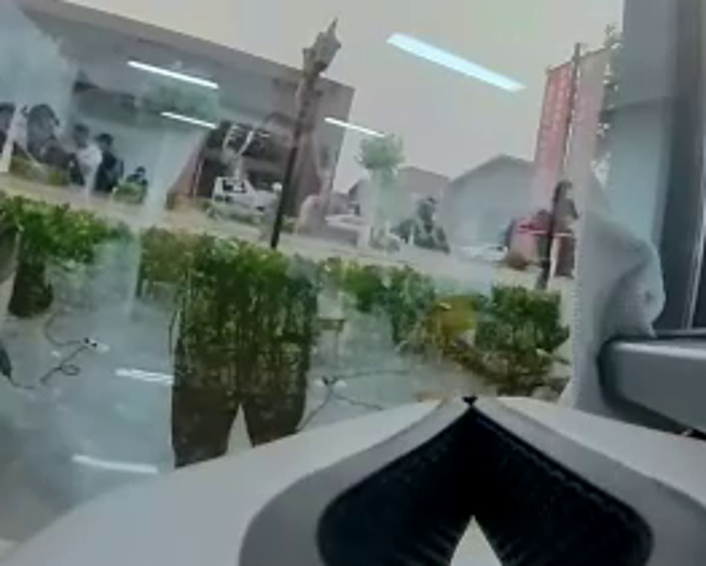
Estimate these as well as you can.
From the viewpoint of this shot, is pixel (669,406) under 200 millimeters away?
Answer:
Yes
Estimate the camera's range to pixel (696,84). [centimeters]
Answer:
About 65 centimeters
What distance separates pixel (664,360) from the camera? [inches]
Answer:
About 5 inches
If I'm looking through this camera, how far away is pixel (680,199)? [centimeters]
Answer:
About 71 centimeters
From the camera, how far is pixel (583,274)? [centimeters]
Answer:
About 15 centimeters
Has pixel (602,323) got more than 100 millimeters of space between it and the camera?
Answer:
Yes
